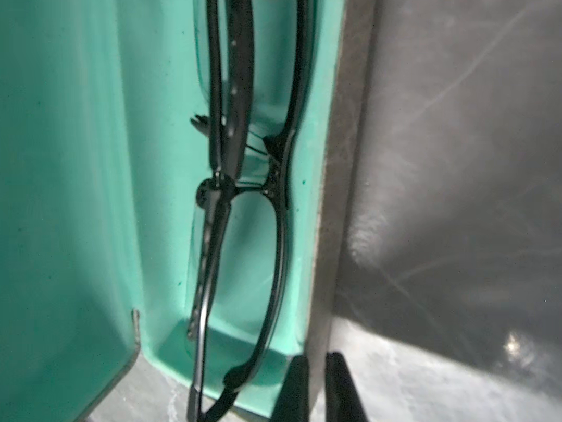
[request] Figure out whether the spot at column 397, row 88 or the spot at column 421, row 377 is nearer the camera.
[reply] the spot at column 397, row 88
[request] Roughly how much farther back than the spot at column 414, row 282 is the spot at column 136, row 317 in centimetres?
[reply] about 3.5 centimetres
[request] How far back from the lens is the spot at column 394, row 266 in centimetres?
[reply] about 9.4 centimetres
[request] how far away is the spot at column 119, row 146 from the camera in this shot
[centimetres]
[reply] about 10.8 centimetres
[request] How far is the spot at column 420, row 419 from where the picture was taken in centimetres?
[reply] about 10.6 centimetres
